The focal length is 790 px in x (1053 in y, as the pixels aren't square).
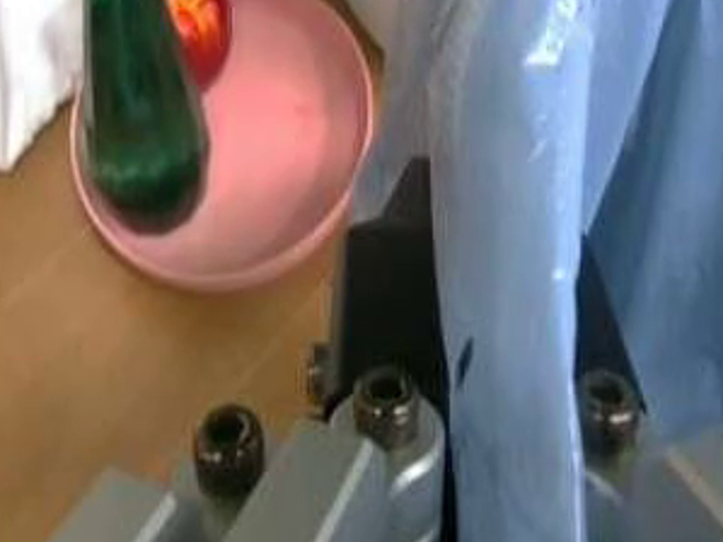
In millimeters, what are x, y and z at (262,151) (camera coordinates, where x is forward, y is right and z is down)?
(569, -70, -66)

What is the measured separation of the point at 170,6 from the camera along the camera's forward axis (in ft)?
1.693

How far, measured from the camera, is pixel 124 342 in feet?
1.680

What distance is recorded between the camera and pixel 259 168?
56.4cm

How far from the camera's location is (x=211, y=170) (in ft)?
1.840

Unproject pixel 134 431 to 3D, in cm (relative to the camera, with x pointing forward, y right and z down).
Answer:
(49.1, -13.8, 7.3)

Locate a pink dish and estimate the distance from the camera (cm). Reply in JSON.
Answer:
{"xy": [252, 165], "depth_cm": 56.5}

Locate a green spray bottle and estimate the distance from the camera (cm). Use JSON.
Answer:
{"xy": [136, 105], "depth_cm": 47.8}

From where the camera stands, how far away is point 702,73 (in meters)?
0.200

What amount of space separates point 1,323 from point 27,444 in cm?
6.8

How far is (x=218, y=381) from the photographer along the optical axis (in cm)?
50.3

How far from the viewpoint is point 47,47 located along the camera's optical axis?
1.752ft

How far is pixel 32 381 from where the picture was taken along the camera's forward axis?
501 mm
